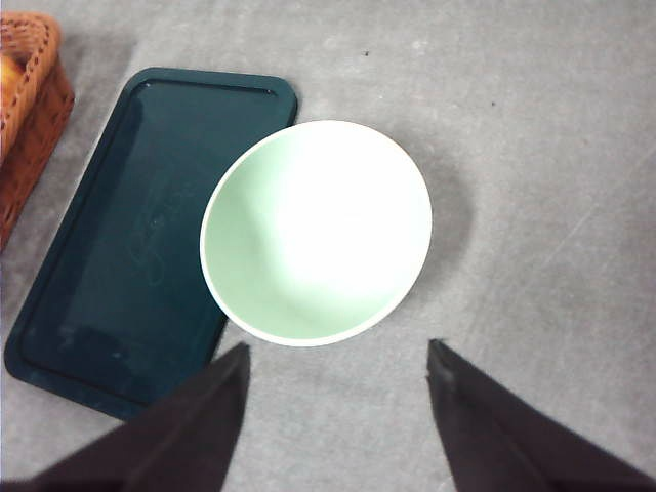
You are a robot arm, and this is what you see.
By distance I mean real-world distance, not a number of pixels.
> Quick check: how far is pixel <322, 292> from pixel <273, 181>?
8.2 cm.
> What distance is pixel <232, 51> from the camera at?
39.5 cm.
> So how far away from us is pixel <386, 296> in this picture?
27.4 cm.
